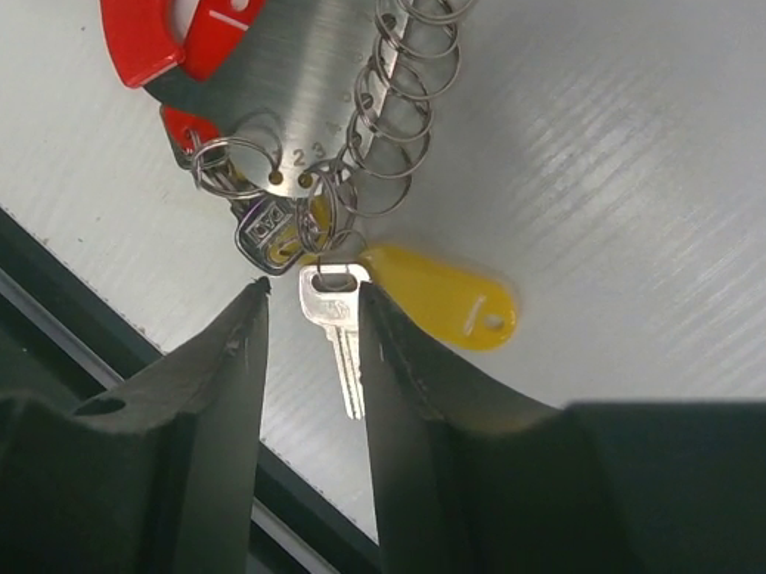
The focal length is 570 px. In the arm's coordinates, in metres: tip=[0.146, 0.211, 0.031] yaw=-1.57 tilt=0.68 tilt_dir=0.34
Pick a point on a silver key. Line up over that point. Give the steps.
Silver key: at (331, 307)
Spot straight below the gripper: (326, 268)
Gap right in the picture ≈ 0.001 m
Gap up in the picture ≈ -0.012 m
Picture right, in the arm's axes = (cos(yaw), sin(yaw)) = (cos(-1.57), sin(-1.57)) = (0.001, -1.000)
Picture up, in the arm's axes = (-sin(yaw), cos(yaw)) = (1.000, 0.001)
Move = gap right × picture right + gap up × picture up = 0.001 × (0.001, -1.000) + (-0.012) × (1.000, 0.001) = (-0.012, -0.001) m
Target = tip + move = (0.146, 0.211) + (-0.012, -0.001) = (0.134, 0.210) m
Distance to move = √((-0.012)² + (-0.001)²) = 0.012 m
Lined up before moving (within 0.02 m)? 0.012 < 0.02, so yes
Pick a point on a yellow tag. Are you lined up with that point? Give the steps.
Yellow tag: at (458, 307)
Spot straight below the gripper: (326, 268)
Gap right in the picture ≈ 0.038 m
Gap up in the picture ≈ -0.009 m
Picture right, in the arm's axes = (cos(yaw), sin(yaw)) = (cos(-1.57), sin(-1.57)) = (0.001, -1.000)
Picture up, in the arm's axes = (-sin(yaw), cos(yaw)) = (1.000, 0.001)
Move = gap right × picture right + gap up × picture up = 0.038 × (0.001, -1.000) + (-0.009) × (1.000, 0.001) = (-0.009, -0.038) m
Target = tip + move = (0.146, 0.211) + (-0.009, -0.038) = (0.137, 0.173) m
Distance to move = √((-0.009)² + (-0.038)²) = 0.039 m
Lined up (within 0.02 m)? 0.039 ≥ 0.02, so no
